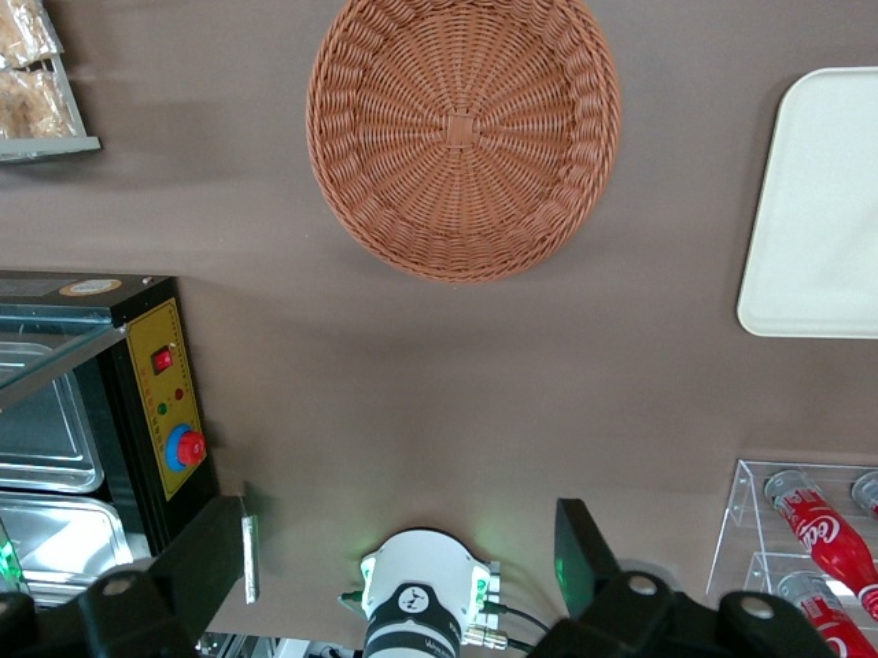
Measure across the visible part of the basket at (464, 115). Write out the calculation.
Real span ≈ 28.9 cm
Edges: (309, 141), (616, 141)
Span in pixels = 616 - 309 = 307 px
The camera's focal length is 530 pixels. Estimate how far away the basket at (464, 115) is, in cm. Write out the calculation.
Distance = focal length · real span / span in pixels = 530 · 28.9 / 307 = 49.9 cm
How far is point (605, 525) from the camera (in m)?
0.718
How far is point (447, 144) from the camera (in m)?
0.546
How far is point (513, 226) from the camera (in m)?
0.559
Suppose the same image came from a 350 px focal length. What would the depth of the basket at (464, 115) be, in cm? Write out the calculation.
Distance = focal length · real span / span in pixels = 350 · 28.9 / 307 = 32.9 cm
